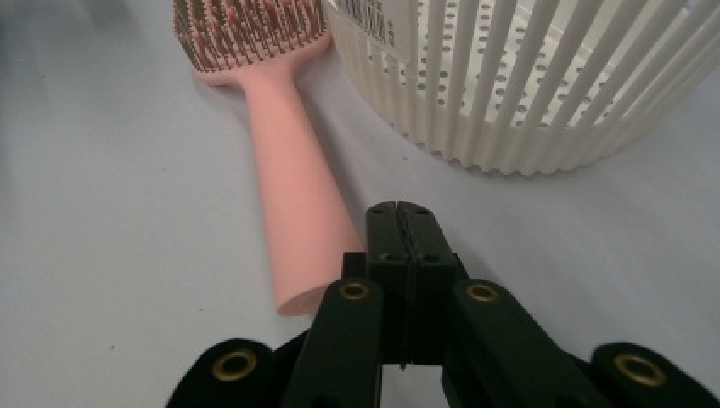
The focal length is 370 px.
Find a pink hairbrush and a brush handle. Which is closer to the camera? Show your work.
Pink hairbrush: at (248, 38), depth ≈ 16.8 cm
Brush handle: at (311, 233), depth ≈ 10.1 cm
Depths: 10.1 < 16.8
Closer: brush handle
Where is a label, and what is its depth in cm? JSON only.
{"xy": [381, 17], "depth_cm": 10.6}
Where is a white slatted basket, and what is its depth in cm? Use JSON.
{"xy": [535, 80], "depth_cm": 10.3}
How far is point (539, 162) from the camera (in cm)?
12.9
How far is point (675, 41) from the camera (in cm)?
8.5
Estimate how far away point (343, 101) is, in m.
0.17
